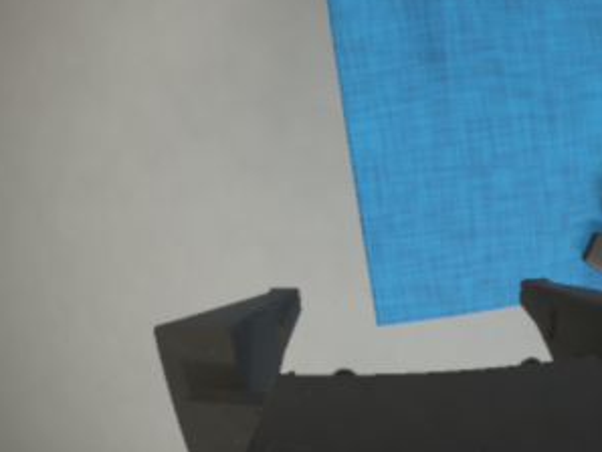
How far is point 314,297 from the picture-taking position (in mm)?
910

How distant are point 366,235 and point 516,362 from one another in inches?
33.36

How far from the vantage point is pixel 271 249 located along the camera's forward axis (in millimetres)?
902

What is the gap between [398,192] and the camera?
207 mm

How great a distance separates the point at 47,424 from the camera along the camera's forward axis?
4.070ft

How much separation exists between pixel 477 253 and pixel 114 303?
1.020 m

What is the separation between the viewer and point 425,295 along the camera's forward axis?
217 millimetres

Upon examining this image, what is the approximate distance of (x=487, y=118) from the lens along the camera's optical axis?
0.190 metres

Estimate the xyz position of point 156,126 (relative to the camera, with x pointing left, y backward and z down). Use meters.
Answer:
(0.323, -0.890, -0.214)

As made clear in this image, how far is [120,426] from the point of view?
1.146 metres

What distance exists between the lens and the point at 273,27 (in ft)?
2.601

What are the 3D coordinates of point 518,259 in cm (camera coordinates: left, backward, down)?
(-11.3, -20.3, 1.8)

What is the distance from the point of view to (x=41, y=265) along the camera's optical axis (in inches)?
41.55

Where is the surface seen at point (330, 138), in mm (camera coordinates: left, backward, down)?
(-56, -824, -172)
